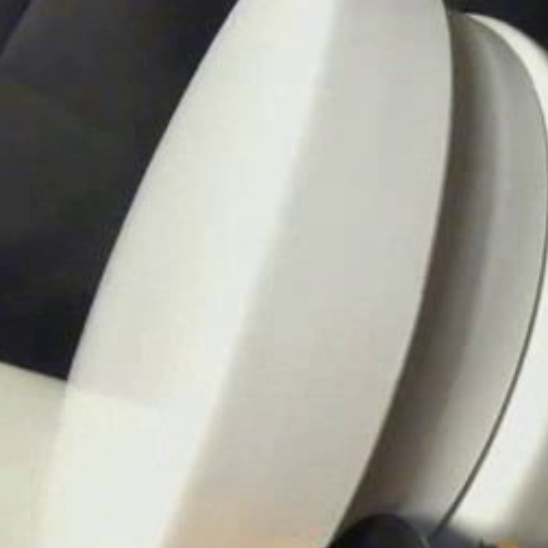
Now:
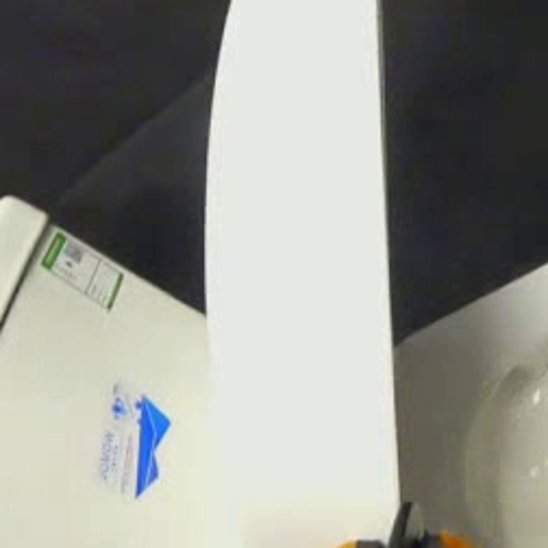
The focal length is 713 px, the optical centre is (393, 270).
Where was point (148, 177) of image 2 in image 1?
out of view
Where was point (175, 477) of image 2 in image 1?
out of view
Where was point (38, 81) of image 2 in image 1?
out of view
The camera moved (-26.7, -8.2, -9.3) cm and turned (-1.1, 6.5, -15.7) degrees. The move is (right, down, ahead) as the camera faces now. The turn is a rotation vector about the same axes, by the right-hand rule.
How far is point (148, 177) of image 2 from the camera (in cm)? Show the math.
In image 1: out of view, so can't triangulate
Estimated depth ≈ 73.6 cm
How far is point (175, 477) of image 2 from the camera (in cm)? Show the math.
In image 1: out of view, so can't triangulate
Estimated depth ≈ 45.6 cm
